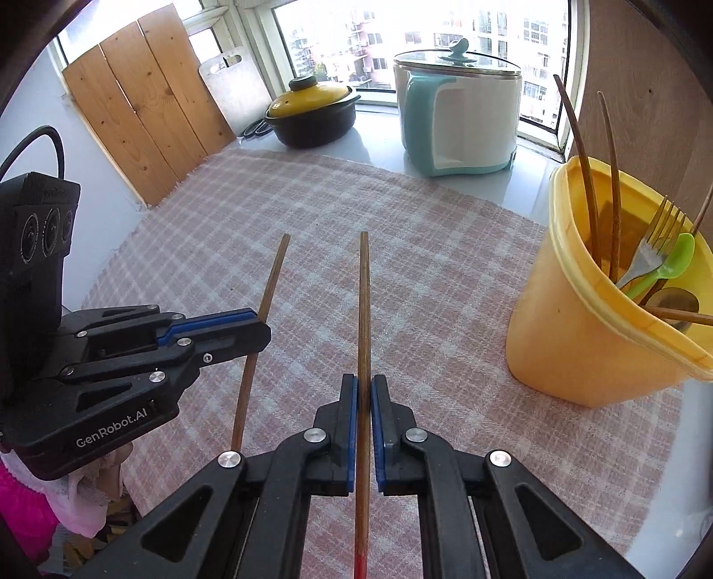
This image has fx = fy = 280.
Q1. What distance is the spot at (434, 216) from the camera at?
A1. 281 millimetres

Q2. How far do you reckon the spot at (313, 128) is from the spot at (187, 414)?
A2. 437 millimetres

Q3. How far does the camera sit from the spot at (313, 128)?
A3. 370 millimetres

